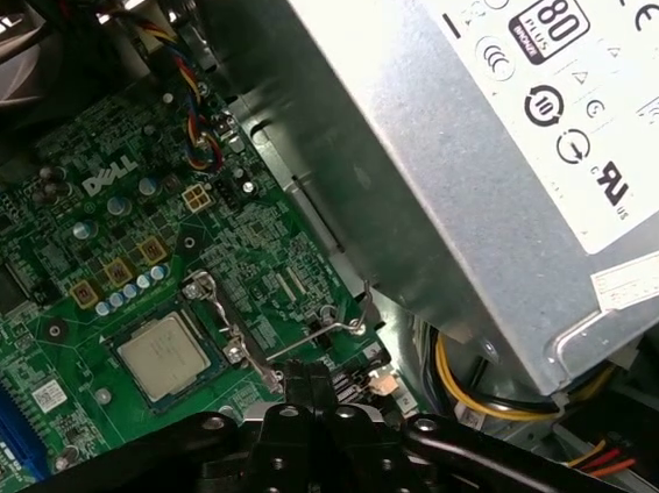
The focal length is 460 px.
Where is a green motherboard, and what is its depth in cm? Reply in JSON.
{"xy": [62, 278], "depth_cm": 21.3}
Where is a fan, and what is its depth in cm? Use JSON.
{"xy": [7, 98], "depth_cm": 15.2}
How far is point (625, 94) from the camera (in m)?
0.07
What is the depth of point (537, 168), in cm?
7.5
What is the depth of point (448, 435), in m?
0.10
